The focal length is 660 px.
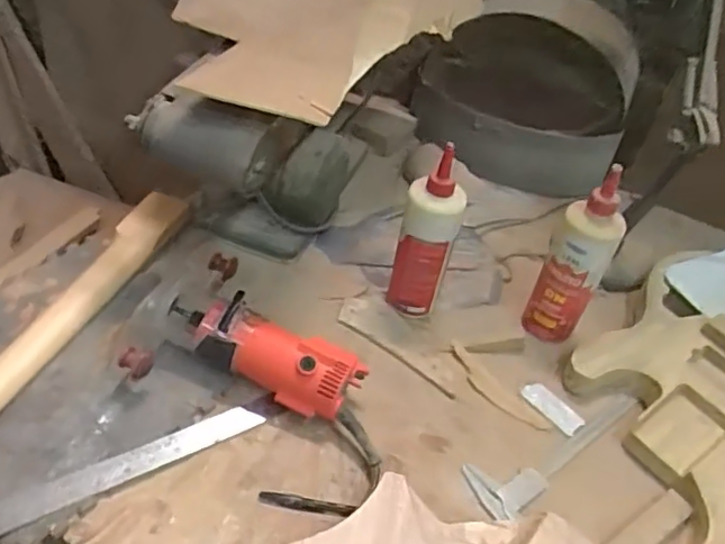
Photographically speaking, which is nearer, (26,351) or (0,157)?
(26,351)

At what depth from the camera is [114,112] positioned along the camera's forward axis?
1456 millimetres

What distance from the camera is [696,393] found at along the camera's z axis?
760 mm

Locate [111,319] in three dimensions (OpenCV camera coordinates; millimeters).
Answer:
(-285, 54, 744)

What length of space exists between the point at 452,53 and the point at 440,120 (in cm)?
17.4

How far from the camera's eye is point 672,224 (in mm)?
1035

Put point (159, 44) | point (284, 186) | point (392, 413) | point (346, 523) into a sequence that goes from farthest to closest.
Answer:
point (159, 44), point (284, 186), point (392, 413), point (346, 523)

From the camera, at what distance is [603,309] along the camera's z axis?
91.6cm

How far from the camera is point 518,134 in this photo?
1010mm

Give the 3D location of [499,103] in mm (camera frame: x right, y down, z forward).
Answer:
(248, -304, 1208)

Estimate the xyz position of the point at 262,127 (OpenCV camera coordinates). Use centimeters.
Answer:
(-9.4, -13.5, 61.7)

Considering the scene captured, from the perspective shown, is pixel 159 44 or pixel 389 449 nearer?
pixel 389 449

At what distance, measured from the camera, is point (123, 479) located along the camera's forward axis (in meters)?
0.64

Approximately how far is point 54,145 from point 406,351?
1.12 m

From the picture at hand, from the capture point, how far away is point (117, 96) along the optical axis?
1423 mm

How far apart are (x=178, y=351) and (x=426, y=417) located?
0.28 m

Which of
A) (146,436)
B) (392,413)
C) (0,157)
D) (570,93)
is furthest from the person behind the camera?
(0,157)

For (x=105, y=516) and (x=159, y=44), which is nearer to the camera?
(x=105, y=516)

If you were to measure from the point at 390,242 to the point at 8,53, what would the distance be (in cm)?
103.1

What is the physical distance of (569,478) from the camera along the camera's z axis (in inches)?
27.86

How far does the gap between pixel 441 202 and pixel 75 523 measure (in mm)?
479

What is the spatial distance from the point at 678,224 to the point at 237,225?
2.197 feet

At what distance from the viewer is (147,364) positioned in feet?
2.21
